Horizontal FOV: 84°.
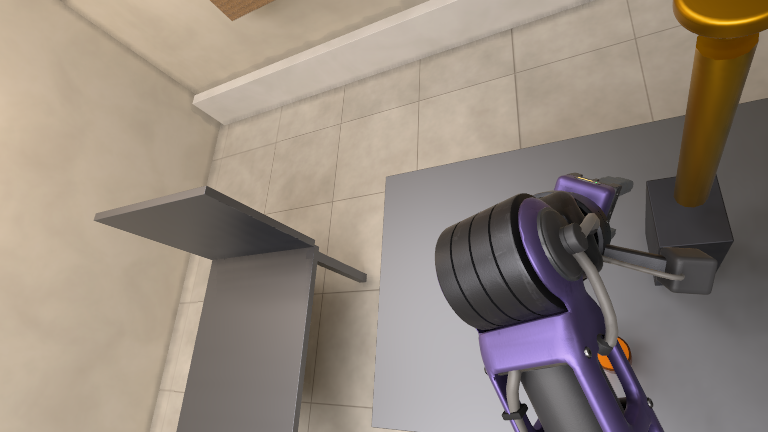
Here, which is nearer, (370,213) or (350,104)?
(370,213)

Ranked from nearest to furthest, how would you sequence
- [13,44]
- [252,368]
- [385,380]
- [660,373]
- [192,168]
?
1. [660,373]
2. [385,380]
3. [252,368]
4. [13,44]
5. [192,168]

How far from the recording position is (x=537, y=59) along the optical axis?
78.86 inches

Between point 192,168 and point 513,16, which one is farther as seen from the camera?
point 192,168

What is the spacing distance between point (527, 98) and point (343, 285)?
1.230m

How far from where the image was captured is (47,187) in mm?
2108

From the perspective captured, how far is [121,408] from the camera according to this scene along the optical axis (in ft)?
7.433

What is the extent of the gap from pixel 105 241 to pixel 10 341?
0.608m

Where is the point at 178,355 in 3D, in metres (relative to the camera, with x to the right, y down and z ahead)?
(-1.191, 0.809, 2.481)

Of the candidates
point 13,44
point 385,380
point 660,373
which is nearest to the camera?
point 660,373

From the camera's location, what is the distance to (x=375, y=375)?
0.949 m

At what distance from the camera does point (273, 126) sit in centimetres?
281.1

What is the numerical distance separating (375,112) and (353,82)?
0.319 meters

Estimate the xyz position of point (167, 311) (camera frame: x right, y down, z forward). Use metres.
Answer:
(-1.299, 0.573, 2.567)

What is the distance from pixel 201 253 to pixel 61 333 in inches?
34.34

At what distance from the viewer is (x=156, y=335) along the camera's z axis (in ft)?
8.161

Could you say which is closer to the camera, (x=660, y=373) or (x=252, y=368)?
(x=660, y=373)

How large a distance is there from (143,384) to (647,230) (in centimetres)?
260.4

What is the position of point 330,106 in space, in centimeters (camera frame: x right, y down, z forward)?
(-32.6, -66.6, 260.4)

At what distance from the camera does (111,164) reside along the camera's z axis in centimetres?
239.7

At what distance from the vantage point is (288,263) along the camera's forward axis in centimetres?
175.5

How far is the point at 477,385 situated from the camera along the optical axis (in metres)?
0.837

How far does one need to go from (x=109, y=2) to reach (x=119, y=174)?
0.913 m
